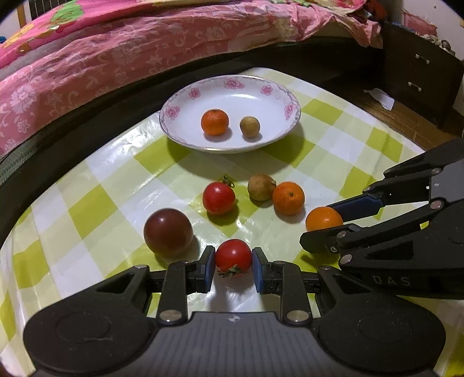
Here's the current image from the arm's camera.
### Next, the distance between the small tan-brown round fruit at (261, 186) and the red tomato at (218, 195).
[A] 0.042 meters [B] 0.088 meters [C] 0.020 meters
A

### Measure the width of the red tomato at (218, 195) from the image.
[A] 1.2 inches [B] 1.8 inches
A

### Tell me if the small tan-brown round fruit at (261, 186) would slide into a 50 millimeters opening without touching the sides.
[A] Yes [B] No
A

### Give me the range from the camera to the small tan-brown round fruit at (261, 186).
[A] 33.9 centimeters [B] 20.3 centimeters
B

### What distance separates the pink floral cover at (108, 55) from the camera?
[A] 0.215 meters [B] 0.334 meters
A

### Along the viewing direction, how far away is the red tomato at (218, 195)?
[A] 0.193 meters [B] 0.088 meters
A

